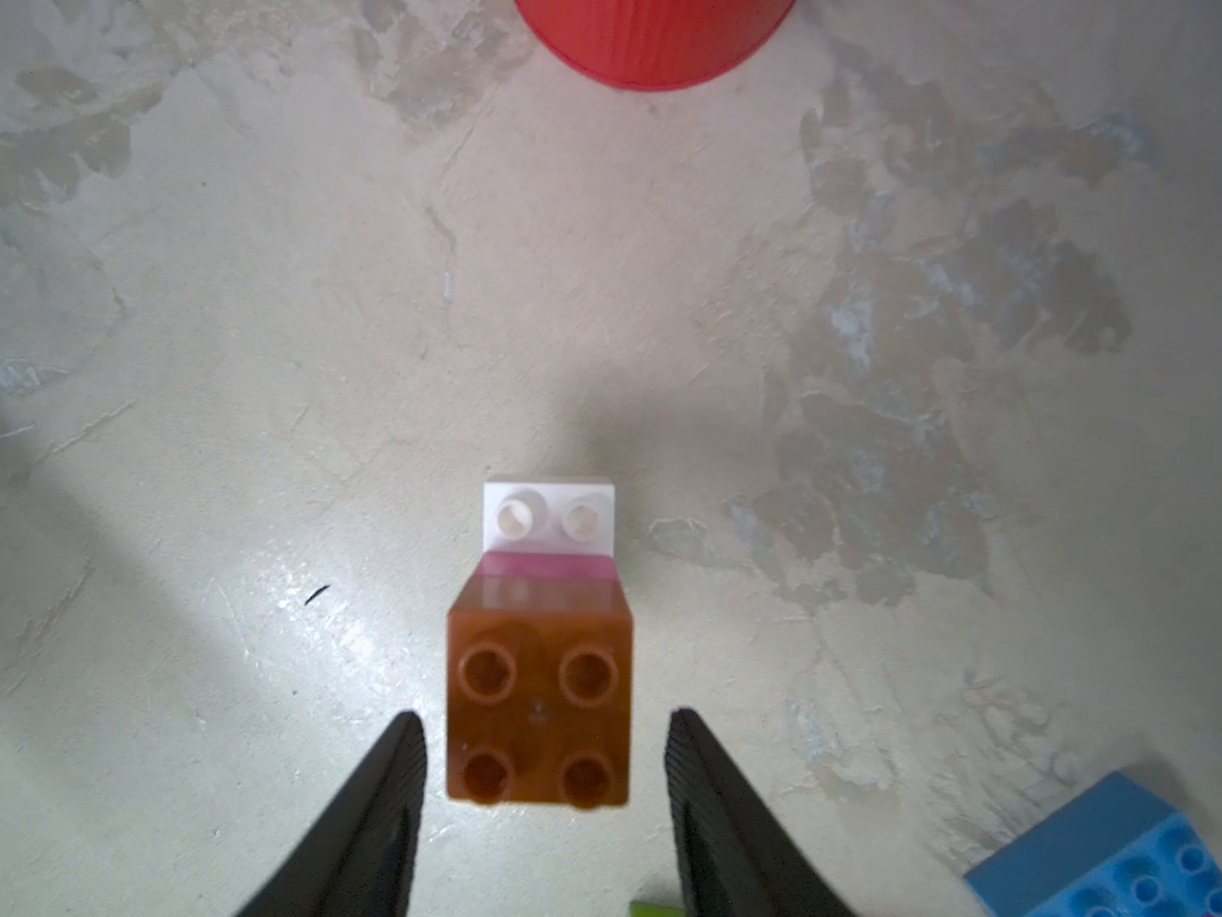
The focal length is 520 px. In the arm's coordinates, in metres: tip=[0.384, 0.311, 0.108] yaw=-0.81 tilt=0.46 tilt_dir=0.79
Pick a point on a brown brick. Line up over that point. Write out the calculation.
Brown brick: at (540, 697)
Spot straight below the gripper: (548, 748)
Error right in the picture ≈ -0.002 m
Error up in the picture ≈ 0.013 m
Picture right, in the arm's axes = (cos(yaw), sin(yaw)) = (cos(-0.81), sin(-0.81)) = (0.689, -0.724)
Picture up, in the arm's axes = (-sin(yaw), cos(yaw)) = (0.724, 0.689)
Move = error right × picture right + error up × picture up = -0.002 × (0.689, -0.724) + 0.013 × (0.724, 0.689) = (0.008, 0.010) m
Target = tip + move = (0.384, 0.311) + (0.008, 0.010) = (0.392, 0.321) m
Distance to move = √(0.008² + 0.010²) = 0.013 m
Lined up already (within 0.02 m)? 0.013 < 0.02, so yes
